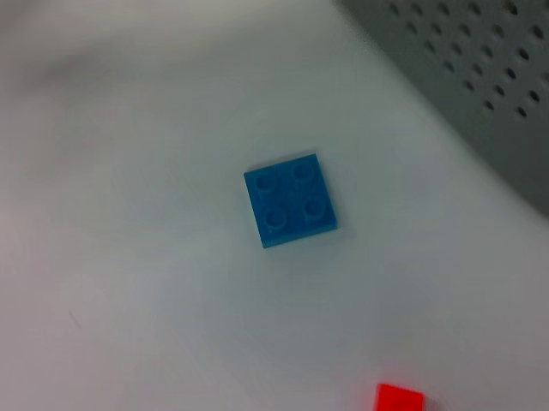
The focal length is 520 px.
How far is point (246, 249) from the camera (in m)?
0.213
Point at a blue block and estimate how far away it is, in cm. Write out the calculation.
Location: (290, 201)
Edge pixels: (280, 162), (300, 237)
Span in the image = √((300 − 280)² + (237 − 162)²) = 78 px
Physical span ≈ 3.3 cm
Distance from the camera = focal length × physical span / span in the image = 520 × 3.3 / 78 = 22.0 cm
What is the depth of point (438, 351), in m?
0.197
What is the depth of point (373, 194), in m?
0.218
